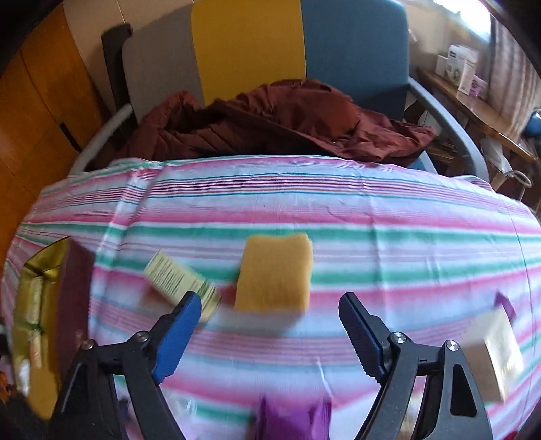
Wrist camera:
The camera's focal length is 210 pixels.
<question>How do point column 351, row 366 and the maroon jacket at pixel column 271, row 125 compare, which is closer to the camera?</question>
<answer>Point column 351, row 366.</answer>
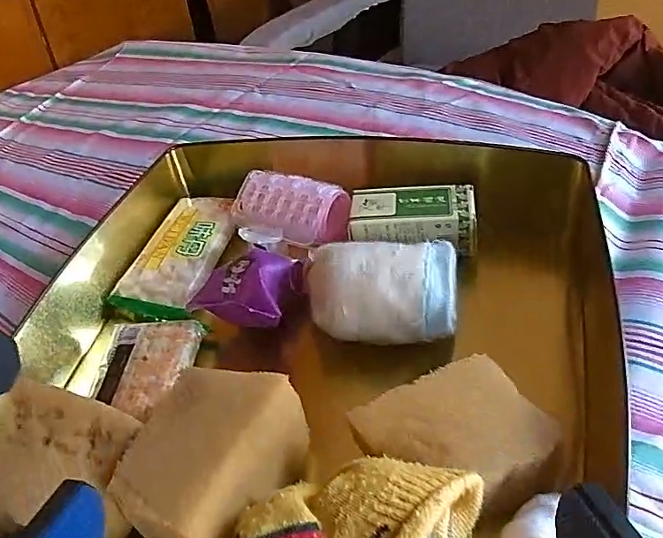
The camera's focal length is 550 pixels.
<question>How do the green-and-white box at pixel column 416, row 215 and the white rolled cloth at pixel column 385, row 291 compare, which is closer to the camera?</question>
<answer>The white rolled cloth.</answer>
